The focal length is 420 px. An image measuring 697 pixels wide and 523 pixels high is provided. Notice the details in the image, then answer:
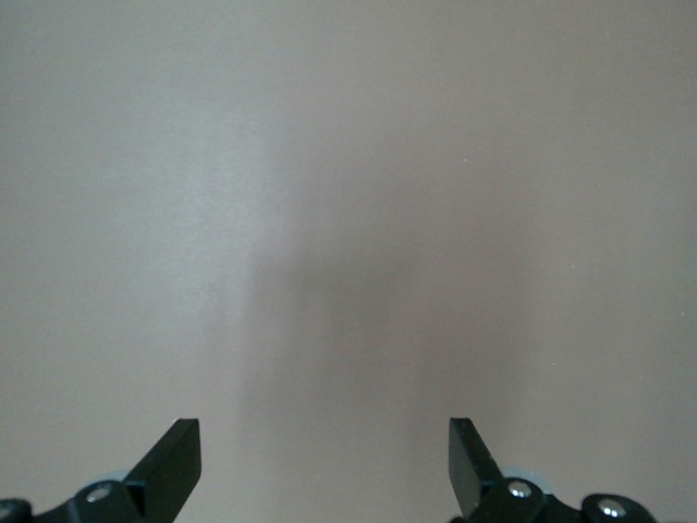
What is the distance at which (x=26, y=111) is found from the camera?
328 millimetres

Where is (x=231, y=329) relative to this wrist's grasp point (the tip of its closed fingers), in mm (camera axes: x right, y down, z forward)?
(-95, -7, 203)

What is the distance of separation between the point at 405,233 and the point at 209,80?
0.705 feet

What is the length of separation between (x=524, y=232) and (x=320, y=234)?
202 mm

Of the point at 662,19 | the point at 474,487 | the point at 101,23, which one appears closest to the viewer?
the point at 474,487

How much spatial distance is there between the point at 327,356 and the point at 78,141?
0.896ft

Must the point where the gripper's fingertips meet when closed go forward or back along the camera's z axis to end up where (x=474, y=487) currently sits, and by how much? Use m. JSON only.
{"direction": "back", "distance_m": 0.048}

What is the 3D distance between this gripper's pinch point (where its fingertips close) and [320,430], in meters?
0.241

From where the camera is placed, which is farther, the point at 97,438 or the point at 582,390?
the point at 582,390

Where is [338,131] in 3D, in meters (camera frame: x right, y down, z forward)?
(-0.012, -0.120, 0.375)

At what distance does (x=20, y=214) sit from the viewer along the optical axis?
0.331 m

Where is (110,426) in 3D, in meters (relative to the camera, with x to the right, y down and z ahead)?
(-0.203, 0.135, 0.352)

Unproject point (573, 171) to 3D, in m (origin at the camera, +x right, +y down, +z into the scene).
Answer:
(0.223, -0.095, 0.422)

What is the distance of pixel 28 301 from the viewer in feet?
1.100

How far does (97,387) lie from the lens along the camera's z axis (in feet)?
1.144

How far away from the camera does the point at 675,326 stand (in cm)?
45.6

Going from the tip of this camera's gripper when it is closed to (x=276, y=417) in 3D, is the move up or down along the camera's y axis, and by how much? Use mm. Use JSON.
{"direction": "down", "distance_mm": 74}

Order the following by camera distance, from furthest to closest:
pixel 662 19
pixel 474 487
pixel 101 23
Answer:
1. pixel 662 19
2. pixel 101 23
3. pixel 474 487

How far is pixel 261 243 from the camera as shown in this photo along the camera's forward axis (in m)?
0.368

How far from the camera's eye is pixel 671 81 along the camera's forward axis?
0.438 m

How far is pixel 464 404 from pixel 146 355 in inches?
11.67

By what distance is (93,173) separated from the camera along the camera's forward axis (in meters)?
0.339

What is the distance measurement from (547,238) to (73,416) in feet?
1.505

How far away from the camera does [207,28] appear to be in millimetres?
349

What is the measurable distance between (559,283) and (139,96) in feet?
1.387

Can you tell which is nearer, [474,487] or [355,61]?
[474,487]

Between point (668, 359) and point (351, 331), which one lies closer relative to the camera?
point (351, 331)
